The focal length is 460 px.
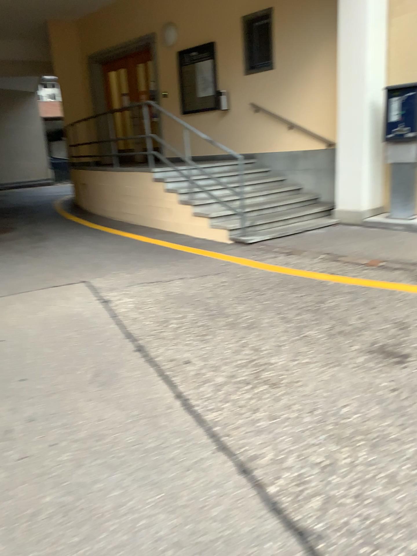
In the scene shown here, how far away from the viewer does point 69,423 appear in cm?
236

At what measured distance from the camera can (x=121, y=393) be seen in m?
2.60

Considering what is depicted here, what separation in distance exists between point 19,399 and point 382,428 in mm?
1942

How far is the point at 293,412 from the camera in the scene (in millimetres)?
2367

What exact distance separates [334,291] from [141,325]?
1.73 m

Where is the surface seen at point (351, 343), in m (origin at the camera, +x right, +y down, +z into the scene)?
(0.97, 0.48, 3.08)

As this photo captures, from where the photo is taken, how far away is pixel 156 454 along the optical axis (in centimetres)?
211

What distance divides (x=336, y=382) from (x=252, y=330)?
854 mm

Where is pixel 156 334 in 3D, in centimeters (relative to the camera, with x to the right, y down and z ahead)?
(-37, 45, 331)

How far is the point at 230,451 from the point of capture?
2107mm

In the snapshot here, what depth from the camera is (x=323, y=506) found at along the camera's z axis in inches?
70.3

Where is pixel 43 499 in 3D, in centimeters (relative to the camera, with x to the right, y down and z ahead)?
(-67, 93, 189)

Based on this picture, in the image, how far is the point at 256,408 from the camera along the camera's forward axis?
2.42 meters

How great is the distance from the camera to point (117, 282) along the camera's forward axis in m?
4.39

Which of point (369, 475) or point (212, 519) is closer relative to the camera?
point (212, 519)

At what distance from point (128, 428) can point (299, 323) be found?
161cm

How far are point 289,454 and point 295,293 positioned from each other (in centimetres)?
210

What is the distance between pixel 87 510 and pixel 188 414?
2.34 feet

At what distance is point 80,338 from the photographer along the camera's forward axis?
10.8ft
